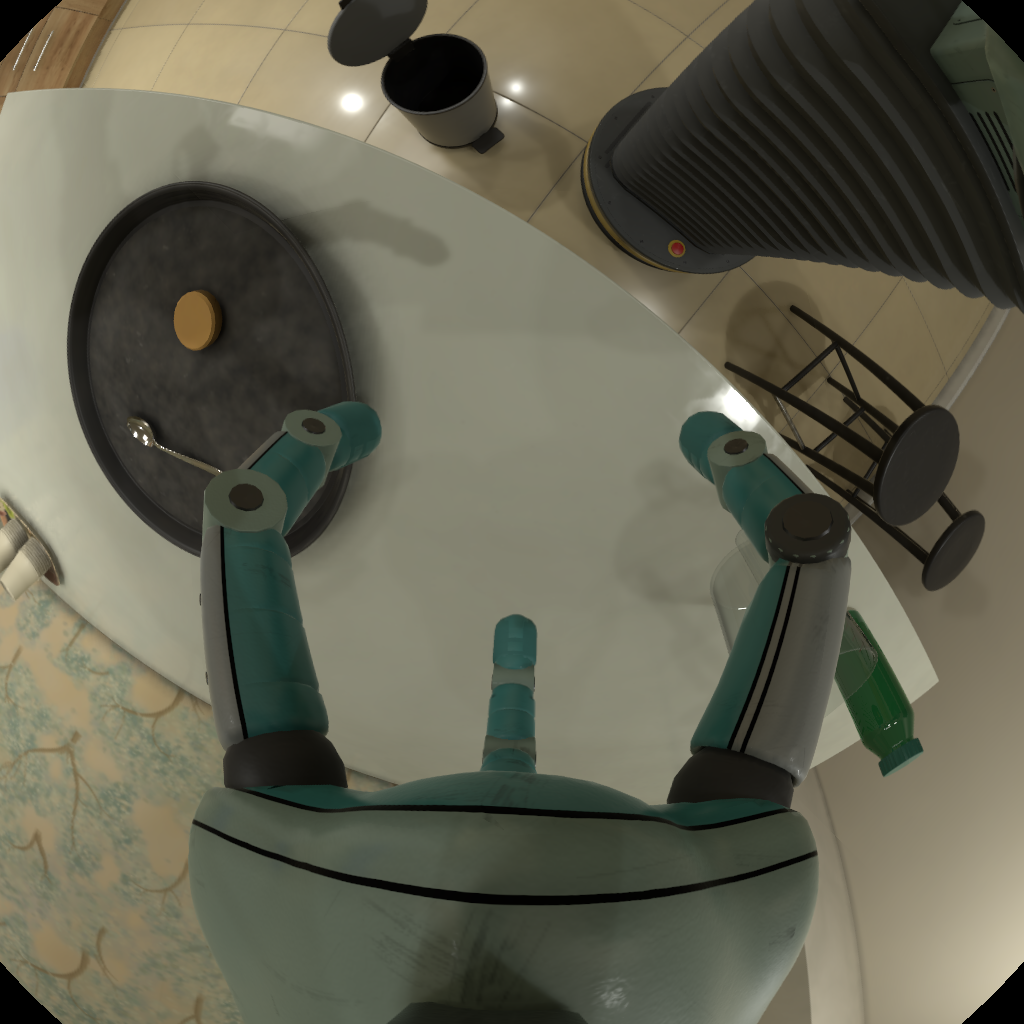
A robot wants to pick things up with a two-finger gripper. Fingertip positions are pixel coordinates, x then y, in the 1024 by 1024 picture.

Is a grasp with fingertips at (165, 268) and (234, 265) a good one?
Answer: No

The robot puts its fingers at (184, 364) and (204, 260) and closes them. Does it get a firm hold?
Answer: Yes

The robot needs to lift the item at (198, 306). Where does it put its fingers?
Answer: [[193, 277], [209, 358]]

